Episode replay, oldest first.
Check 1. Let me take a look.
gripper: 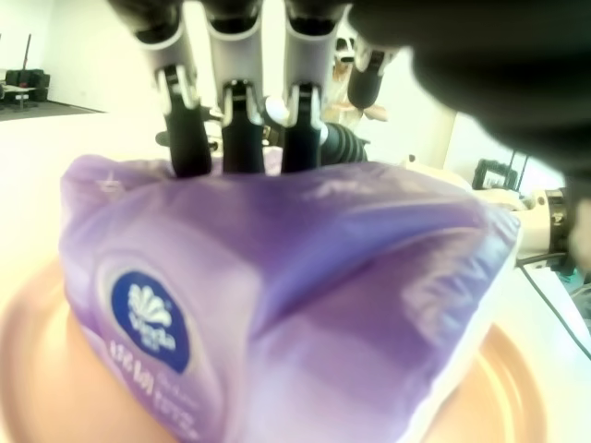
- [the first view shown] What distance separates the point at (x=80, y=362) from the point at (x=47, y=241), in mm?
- 98mm.
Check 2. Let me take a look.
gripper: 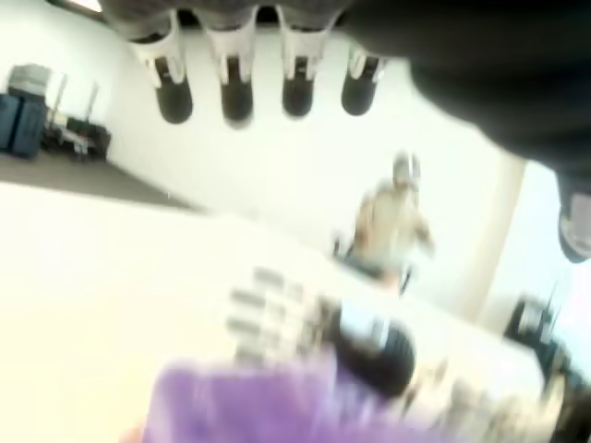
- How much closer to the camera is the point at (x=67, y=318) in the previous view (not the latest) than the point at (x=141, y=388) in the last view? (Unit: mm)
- 85mm.
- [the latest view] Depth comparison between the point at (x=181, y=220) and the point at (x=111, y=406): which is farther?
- The point at (x=181, y=220).
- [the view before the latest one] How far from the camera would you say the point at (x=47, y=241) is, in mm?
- 180mm.
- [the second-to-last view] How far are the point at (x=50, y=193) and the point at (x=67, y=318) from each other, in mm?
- 149mm.
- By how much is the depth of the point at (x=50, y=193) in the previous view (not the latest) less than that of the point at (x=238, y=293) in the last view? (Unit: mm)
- 240mm.
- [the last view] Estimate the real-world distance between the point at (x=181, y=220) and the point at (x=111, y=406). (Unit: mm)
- 632mm.
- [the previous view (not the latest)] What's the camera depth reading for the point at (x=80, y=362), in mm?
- 114mm.
